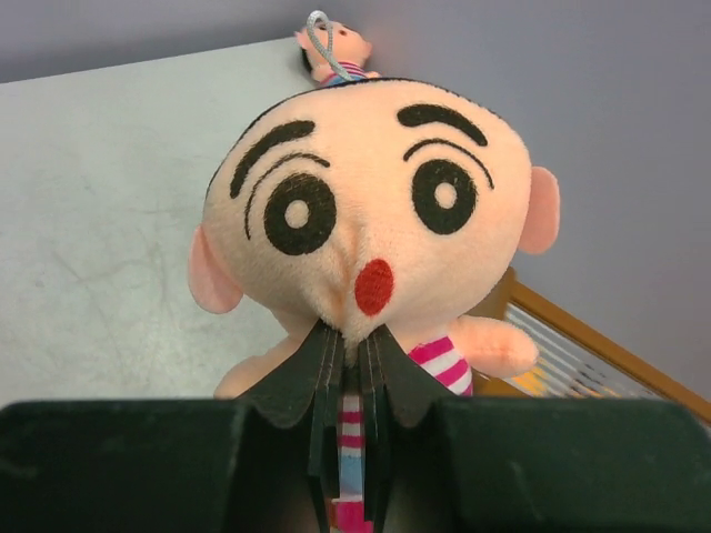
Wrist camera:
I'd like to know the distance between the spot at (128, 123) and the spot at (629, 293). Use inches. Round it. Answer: approx. 29 in
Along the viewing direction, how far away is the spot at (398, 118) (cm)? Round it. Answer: approx. 13 cm
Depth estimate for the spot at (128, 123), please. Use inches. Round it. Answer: approx. 24 in
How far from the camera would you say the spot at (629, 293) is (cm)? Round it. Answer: approx. 60 cm
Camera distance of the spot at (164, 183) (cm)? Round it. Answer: approx. 59 cm
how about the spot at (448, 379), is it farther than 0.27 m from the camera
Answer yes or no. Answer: no
